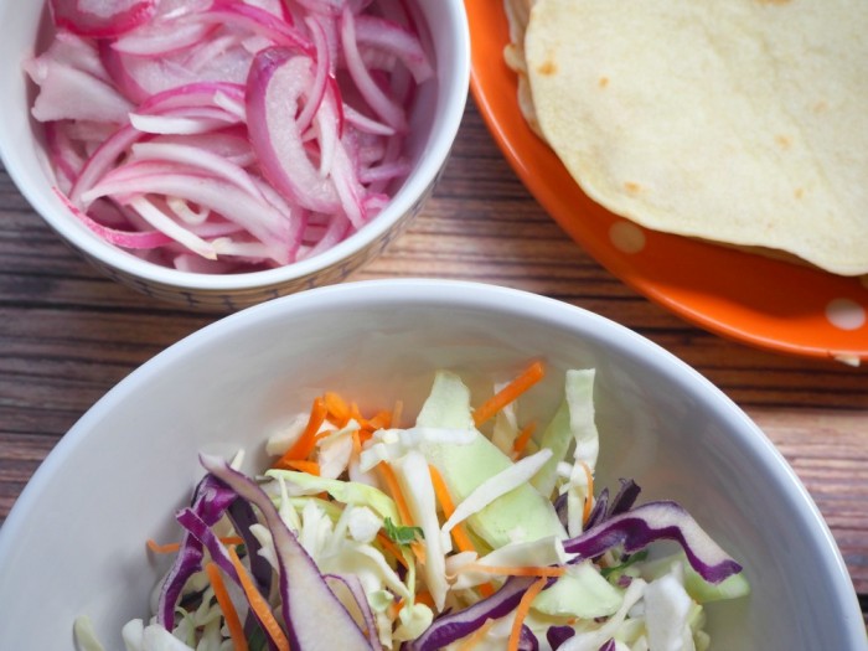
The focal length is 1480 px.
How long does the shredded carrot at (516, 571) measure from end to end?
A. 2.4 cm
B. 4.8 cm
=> A
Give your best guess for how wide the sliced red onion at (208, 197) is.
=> 0.7 cm
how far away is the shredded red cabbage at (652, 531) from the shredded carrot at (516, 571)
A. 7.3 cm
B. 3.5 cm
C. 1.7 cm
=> B
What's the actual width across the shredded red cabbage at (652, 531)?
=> 0.9 cm
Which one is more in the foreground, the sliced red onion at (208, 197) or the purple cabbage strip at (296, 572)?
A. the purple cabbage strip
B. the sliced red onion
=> A
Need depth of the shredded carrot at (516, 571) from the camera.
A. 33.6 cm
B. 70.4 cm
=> A
